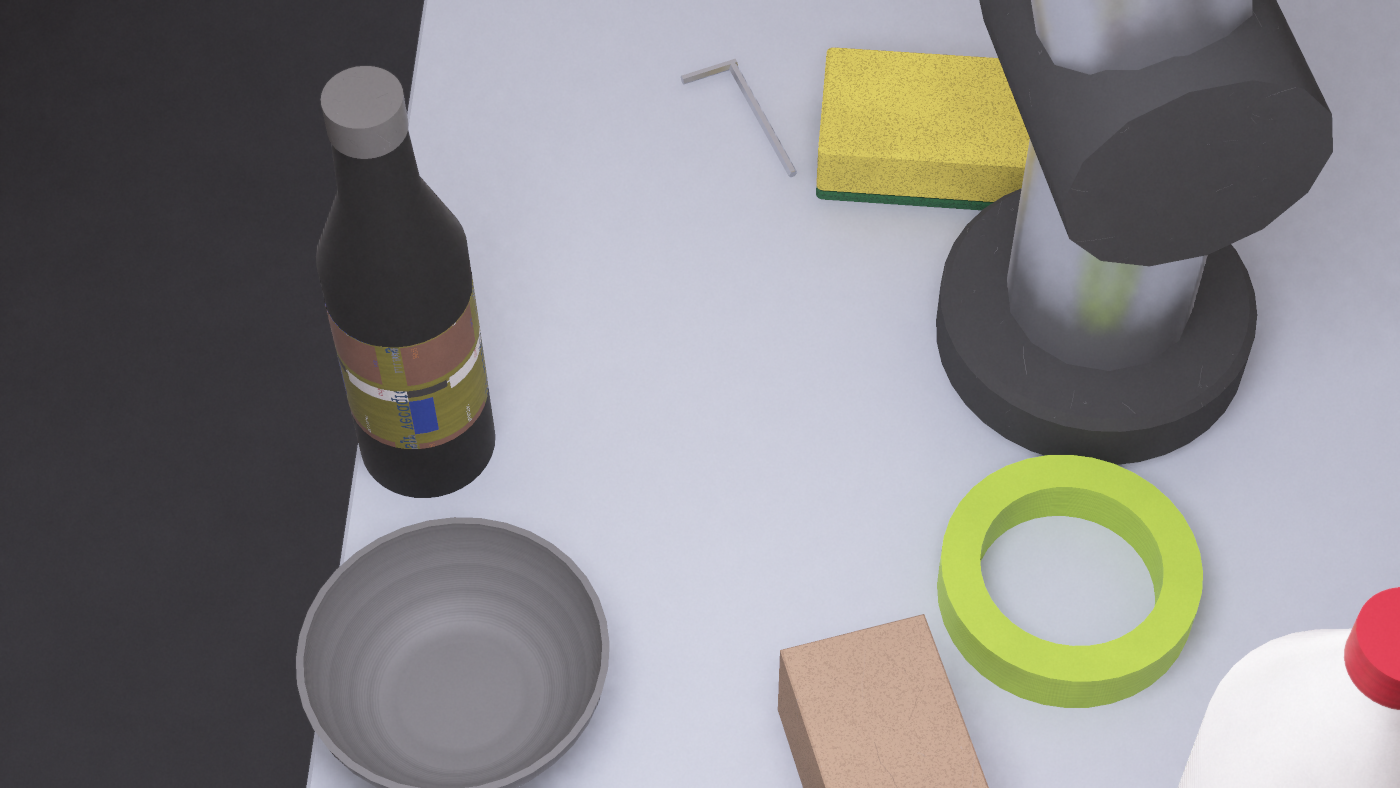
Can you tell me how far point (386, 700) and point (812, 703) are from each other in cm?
18.2

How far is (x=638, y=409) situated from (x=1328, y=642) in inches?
17.19

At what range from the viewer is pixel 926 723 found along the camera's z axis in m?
0.923

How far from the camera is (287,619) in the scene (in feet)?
5.973

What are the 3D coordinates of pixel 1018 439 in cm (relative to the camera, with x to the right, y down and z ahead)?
(14.0, 2.0, 105.0)

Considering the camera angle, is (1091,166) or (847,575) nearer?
(1091,166)

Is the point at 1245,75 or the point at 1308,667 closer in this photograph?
the point at 1308,667

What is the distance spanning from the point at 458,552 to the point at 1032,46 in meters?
0.314

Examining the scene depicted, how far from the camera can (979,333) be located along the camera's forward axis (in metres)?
1.048

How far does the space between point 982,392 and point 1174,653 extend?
14.2cm

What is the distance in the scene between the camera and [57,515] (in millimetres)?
1874

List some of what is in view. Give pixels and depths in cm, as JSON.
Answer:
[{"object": "bowl", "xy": [453, 656], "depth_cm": 99.7}]

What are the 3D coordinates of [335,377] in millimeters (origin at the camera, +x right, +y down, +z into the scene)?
(-296, -13, 1944)

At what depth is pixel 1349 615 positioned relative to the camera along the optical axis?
39.71 inches

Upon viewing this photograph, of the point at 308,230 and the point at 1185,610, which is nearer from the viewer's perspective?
the point at 1185,610

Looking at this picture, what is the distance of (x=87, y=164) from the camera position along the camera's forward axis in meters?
2.071

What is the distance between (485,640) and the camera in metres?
1.001

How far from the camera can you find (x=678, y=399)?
1073 mm
